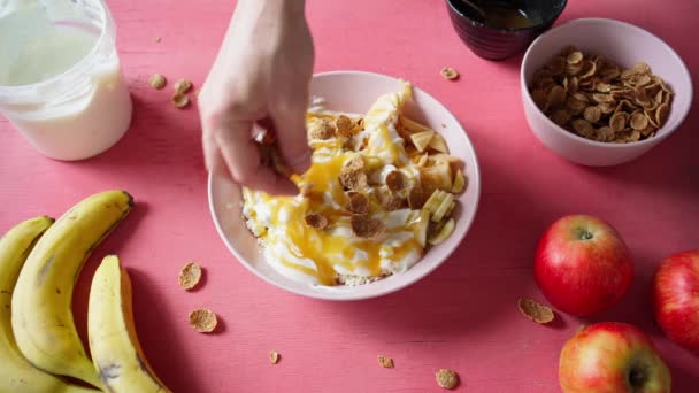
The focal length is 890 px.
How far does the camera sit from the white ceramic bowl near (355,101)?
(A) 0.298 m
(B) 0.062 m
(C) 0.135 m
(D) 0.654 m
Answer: D
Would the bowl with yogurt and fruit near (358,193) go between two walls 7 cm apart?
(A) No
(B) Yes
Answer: A
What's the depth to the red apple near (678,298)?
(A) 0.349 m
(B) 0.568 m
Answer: B
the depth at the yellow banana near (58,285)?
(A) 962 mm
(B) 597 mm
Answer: B
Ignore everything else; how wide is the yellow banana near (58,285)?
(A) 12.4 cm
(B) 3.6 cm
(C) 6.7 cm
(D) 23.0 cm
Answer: B
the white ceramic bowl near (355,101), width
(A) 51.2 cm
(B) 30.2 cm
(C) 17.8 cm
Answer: C
